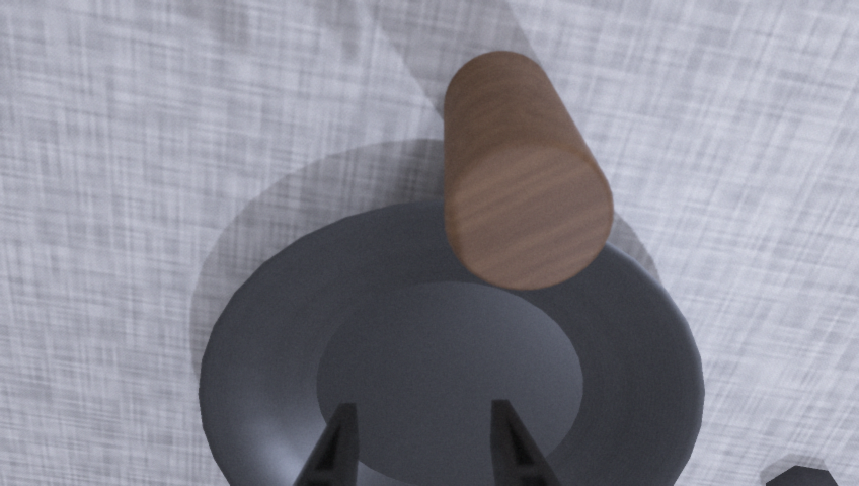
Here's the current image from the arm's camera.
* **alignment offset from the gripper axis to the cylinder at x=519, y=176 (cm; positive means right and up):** (1.9, 4.7)
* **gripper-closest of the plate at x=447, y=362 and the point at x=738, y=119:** plate at x=447, y=362
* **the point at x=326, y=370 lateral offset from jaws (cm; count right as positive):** -3.6
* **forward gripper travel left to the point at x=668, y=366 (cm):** 8.2
